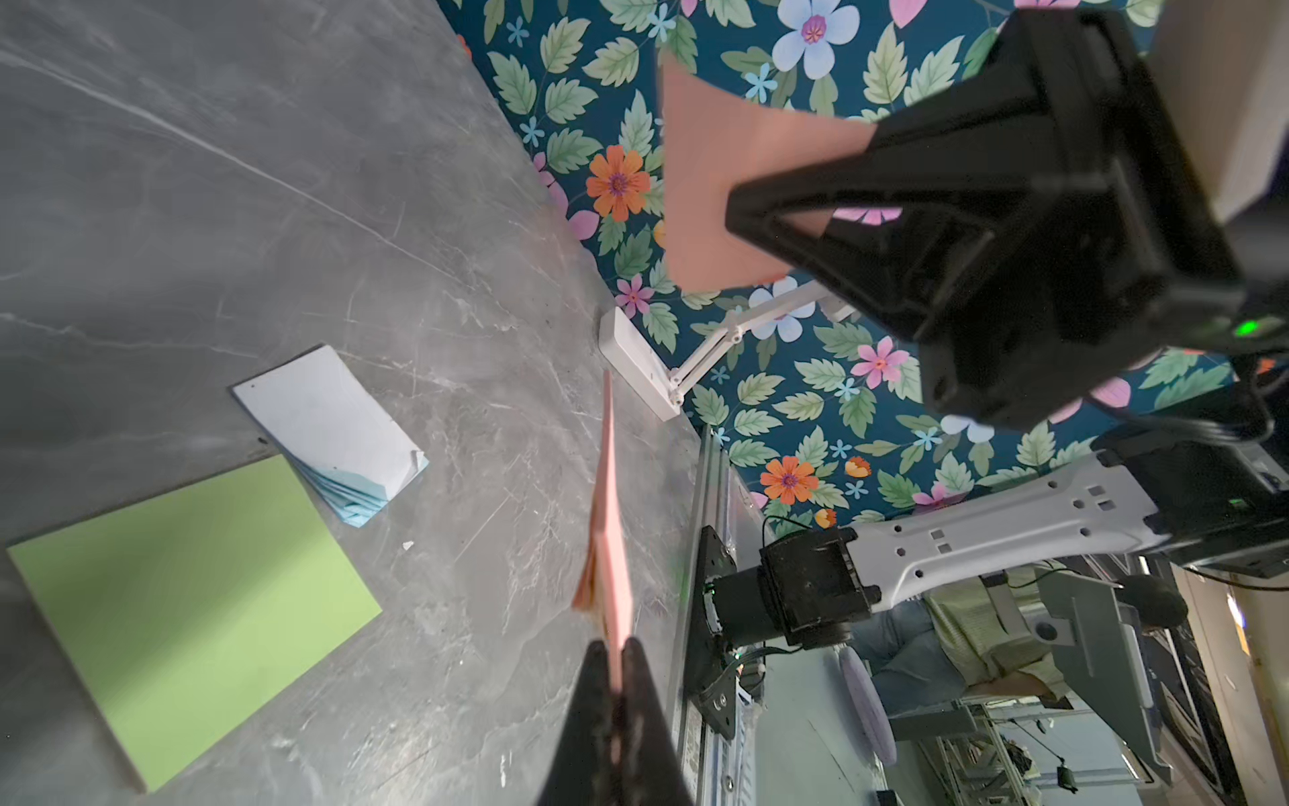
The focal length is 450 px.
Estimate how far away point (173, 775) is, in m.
0.135
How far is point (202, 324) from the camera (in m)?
0.190
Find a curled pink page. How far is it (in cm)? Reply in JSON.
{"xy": [615, 611], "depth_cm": 9.1}
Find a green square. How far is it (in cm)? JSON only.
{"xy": [203, 592], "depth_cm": 15.6}
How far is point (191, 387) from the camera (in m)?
0.178
